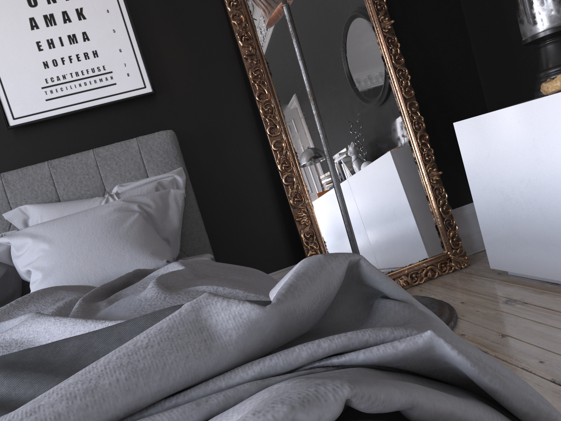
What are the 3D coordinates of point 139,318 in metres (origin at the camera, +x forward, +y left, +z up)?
(0.82, 0.24, -0.17)

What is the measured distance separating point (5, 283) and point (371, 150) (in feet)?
6.89

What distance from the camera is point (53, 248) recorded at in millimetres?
1977

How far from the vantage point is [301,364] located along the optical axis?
0.56 meters

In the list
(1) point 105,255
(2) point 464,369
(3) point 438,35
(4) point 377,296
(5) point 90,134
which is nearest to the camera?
(2) point 464,369

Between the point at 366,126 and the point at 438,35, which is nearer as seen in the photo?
the point at 366,126

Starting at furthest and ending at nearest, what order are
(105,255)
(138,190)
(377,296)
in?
(138,190), (105,255), (377,296)

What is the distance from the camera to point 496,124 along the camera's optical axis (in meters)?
2.34

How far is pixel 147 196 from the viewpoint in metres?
2.26

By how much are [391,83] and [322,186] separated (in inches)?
31.4

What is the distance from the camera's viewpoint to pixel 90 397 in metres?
0.49

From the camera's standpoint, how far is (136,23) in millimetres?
2735

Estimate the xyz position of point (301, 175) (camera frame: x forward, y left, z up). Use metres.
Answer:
(2.83, -0.12, 0.26)

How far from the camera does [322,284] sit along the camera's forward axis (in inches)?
25.9

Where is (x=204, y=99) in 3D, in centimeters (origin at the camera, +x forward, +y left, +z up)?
(284, 44, 70)

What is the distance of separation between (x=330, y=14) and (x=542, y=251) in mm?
1805

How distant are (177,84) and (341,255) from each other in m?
2.36

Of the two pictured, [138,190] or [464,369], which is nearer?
[464,369]

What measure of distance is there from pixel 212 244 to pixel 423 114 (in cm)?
161

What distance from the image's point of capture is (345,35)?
296cm

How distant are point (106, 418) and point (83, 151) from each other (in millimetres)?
2440

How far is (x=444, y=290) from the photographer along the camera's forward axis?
272 cm

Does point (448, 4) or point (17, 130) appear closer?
point (17, 130)
